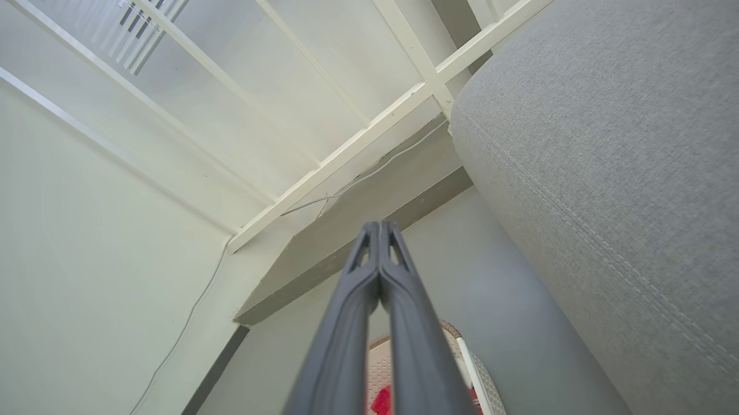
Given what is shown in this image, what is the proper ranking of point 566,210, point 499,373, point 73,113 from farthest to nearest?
point 73,113
point 499,373
point 566,210

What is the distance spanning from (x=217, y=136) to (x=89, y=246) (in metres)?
0.478

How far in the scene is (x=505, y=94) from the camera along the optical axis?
31.4 centimetres

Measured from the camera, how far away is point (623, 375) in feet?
0.632

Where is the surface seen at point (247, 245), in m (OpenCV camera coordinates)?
(-0.436, 0.142, 1.003)

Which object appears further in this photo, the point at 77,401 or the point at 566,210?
the point at 77,401

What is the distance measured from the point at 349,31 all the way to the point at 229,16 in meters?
0.333

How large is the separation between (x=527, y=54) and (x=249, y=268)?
1.008 m

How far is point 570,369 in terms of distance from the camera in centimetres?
38.6

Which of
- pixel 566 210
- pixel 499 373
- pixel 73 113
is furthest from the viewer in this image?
pixel 73 113

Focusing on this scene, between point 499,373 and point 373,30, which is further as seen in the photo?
point 373,30

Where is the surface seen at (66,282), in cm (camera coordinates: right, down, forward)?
(-81.3, 20.5, 71.3)

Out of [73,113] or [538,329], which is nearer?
[538,329]

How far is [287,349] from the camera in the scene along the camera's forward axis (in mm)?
817

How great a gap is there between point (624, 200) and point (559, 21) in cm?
25.5

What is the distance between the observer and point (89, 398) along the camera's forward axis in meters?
0.747

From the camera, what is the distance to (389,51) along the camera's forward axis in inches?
34.15

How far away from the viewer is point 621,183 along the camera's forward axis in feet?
0.577

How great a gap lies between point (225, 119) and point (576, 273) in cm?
102.1

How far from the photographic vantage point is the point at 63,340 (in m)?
0.711

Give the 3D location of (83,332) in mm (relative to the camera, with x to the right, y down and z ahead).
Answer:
(-793, 351, 738)

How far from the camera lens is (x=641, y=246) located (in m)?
0.156

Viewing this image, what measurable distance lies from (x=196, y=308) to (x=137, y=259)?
237 millimetres
